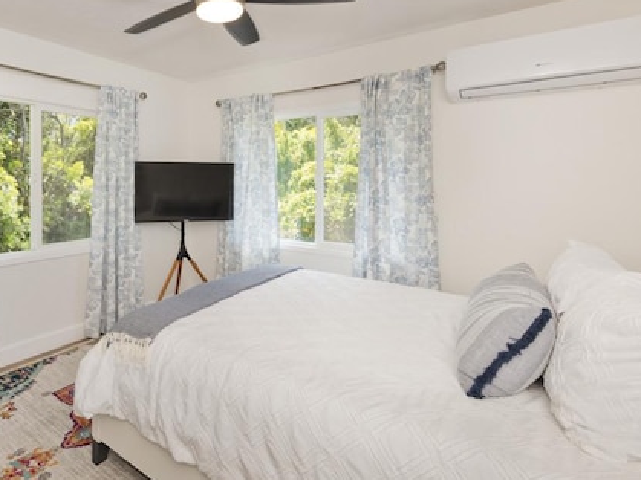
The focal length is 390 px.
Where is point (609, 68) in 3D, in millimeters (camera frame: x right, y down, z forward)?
(1579, -950, 2094)

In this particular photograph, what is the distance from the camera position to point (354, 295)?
2.33 meters

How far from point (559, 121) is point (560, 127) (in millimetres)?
40

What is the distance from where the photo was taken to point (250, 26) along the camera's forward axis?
1978mm

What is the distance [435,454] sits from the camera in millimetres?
1082

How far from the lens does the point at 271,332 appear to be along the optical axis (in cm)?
174

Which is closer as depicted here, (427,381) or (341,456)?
(341,456)

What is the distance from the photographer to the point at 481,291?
1.67 m

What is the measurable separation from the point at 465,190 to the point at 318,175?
1.31m

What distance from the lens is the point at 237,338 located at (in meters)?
1.65

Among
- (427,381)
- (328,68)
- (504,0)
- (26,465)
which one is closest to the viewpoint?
(427,381)

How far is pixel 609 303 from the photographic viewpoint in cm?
113

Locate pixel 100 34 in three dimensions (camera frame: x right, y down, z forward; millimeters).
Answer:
(-1679, -1569, 2762)

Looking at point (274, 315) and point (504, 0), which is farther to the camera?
point (504, 0)

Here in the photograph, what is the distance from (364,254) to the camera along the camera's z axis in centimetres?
309

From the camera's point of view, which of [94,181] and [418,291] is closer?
[418,291]

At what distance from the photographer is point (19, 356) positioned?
2.97m

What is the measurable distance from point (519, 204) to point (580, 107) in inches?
26.9

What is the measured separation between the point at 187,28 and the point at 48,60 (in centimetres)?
124

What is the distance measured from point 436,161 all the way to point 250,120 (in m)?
1.80

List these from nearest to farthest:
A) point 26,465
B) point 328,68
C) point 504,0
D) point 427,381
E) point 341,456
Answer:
point 341,456 < point 427,381 < point 26,465 < point 504,0 < point 328,68

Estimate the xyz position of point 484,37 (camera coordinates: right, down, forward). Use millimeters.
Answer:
(1121, -1403, 2587)

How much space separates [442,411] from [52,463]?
191 centimetres
